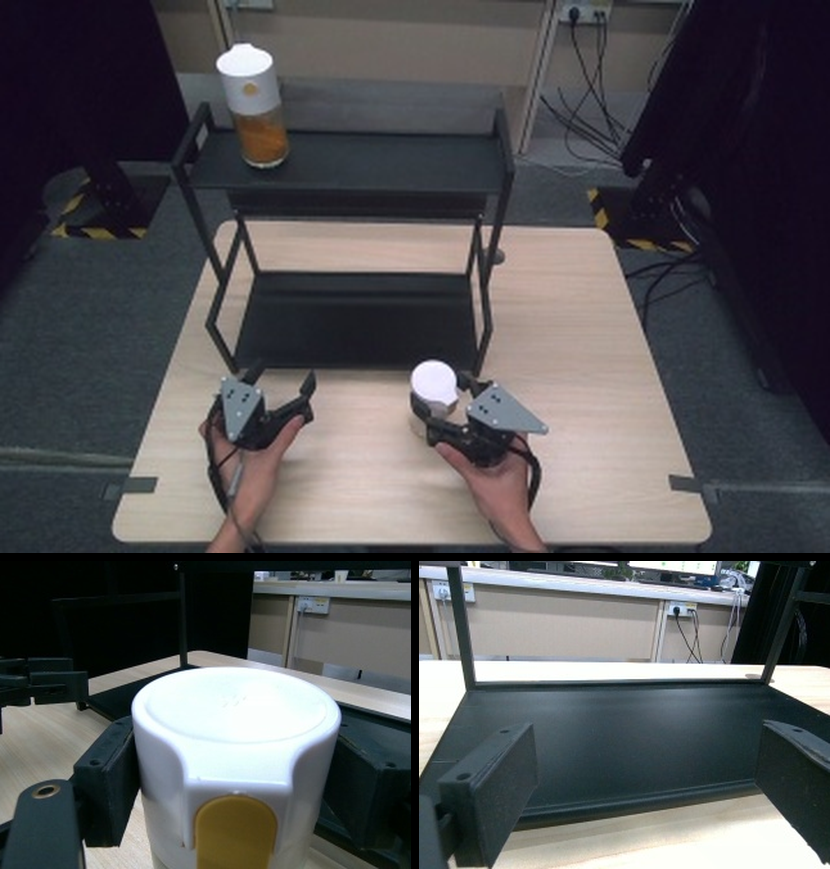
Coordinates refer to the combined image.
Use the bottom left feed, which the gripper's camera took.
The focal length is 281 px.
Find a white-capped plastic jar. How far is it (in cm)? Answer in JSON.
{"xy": [235, 753], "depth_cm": 6.4}
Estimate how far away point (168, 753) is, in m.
0.07
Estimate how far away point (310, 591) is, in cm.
141.8
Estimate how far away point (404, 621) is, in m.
1.18
